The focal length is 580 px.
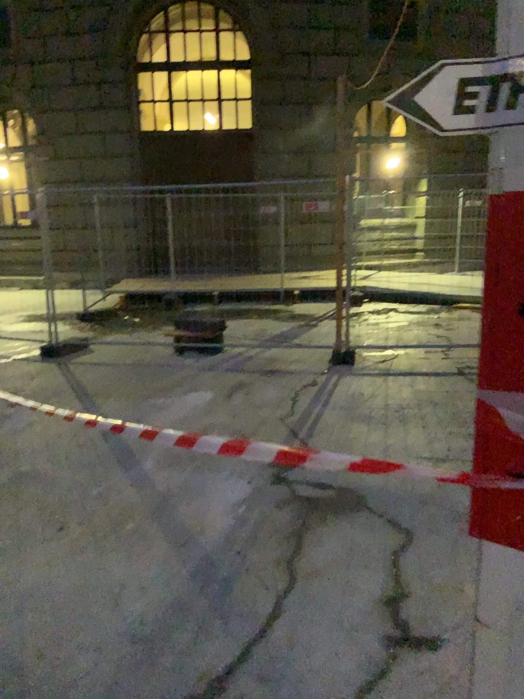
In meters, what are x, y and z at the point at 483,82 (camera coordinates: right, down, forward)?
(0.28, -0.32, 0.73)

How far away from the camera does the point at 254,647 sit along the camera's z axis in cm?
209

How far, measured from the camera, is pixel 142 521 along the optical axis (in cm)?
303

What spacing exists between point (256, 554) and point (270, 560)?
0.08 meters

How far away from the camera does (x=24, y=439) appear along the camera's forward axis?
430cm

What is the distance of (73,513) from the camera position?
10.3 ft

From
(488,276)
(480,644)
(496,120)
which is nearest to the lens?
(496,120)

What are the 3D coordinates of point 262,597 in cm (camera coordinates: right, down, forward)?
(0, 105, 237)

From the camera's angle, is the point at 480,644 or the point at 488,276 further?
the point at 480,644

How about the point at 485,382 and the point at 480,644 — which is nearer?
the point at 485,382

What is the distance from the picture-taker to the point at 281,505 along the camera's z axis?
318cm

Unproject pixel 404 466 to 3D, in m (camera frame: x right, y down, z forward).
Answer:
(0.89, 0.78, 3.61)

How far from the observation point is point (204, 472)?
3666mm

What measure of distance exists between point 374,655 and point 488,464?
60.0 inches

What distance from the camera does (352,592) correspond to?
240 cm

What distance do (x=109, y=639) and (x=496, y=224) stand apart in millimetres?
2058

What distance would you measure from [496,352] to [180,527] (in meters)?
2.47

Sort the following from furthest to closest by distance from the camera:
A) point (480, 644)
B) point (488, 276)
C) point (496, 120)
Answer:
point (480, 644) → point (488, 276) → point (496, 120)

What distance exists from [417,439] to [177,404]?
1983mm

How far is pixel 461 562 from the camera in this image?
2.47 metres

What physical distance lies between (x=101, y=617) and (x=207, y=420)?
2.37 m

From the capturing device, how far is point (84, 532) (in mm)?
2918
